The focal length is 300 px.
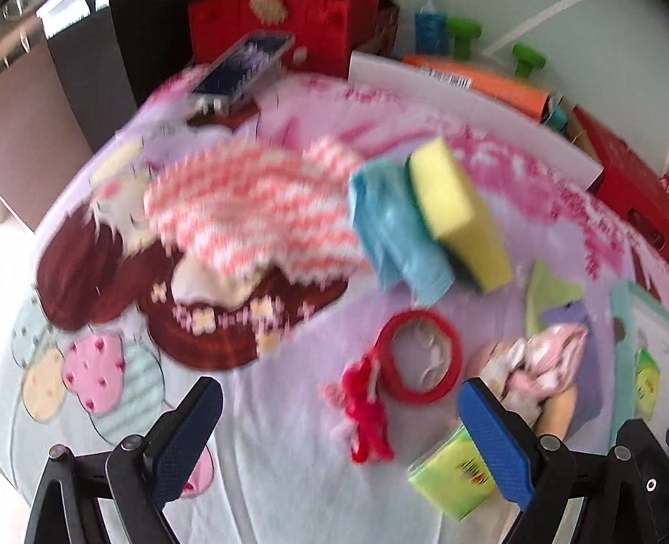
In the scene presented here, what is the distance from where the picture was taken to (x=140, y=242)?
0.657ft

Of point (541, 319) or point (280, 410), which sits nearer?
point (280, 410)

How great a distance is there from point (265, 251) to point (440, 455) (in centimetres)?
14.9

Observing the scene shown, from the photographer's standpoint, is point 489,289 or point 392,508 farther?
point 489,289

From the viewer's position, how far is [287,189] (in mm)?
207

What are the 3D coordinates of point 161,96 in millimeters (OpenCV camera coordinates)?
(-236, -247, 307)

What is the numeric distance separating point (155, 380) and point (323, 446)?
0.372ft

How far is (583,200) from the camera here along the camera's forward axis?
296 millimetres

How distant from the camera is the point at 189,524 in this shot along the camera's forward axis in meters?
0.12

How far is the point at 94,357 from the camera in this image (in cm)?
15.6

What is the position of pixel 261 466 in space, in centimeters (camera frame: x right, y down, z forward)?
(-4.2, 10.9, 14.0)

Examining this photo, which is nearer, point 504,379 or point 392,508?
point 392,508

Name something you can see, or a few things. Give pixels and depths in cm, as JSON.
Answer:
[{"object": "red tape roll", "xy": [420, 357], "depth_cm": 17.8}, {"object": "red tassel", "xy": [364, 425], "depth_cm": 14.0}]

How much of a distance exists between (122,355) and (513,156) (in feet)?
1.48

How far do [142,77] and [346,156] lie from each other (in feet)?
1.45

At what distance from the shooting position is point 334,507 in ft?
0.43

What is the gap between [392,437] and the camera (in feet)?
0.50

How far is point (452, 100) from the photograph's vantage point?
33.8 centimetres
